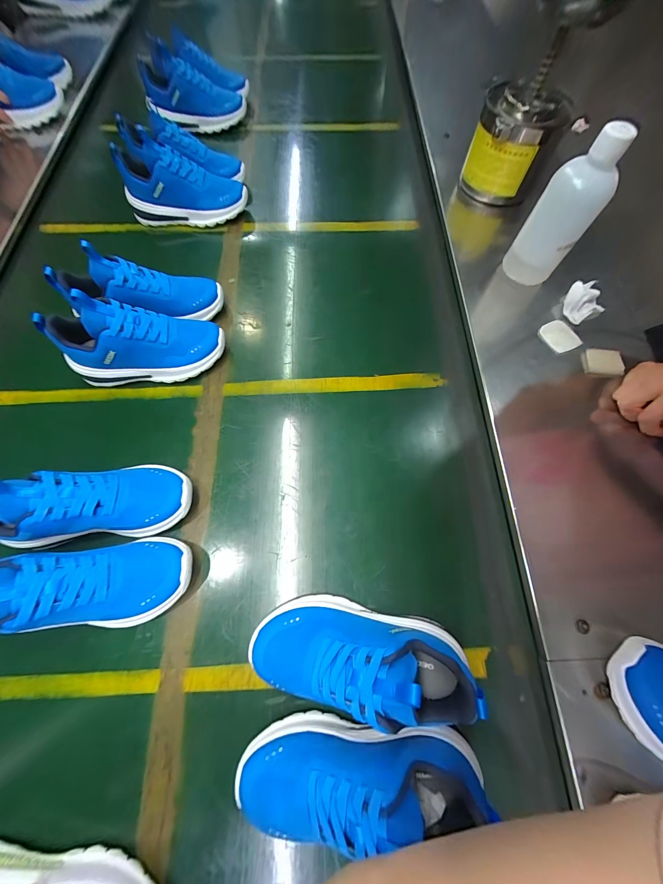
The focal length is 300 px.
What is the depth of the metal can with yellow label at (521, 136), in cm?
53.7
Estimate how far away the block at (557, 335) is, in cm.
44.9
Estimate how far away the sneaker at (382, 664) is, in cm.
28.3
